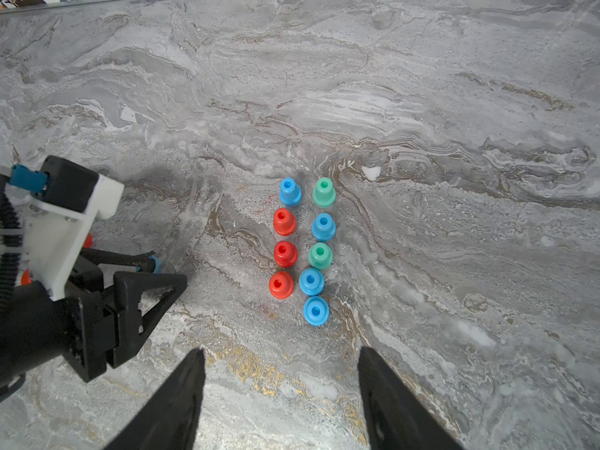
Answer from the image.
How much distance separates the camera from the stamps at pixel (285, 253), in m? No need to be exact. 0.25 m
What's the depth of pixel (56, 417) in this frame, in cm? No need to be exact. 26 cm
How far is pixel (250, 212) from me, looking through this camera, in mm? 300 mm
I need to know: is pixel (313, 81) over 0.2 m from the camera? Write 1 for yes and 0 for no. 1
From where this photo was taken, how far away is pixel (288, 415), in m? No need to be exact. 0.24 m
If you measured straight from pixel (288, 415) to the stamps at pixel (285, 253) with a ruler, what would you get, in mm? 143 mm
